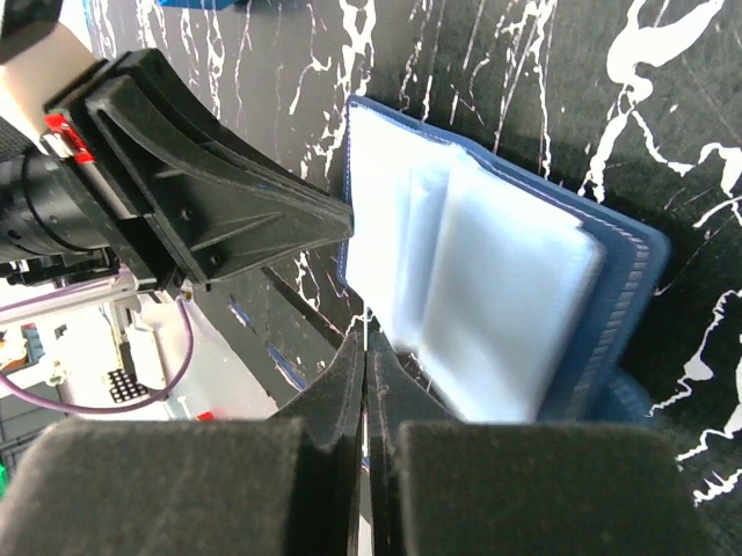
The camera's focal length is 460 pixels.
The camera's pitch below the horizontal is 36°.
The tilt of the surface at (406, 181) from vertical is 76°.
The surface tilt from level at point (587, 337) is 8°.
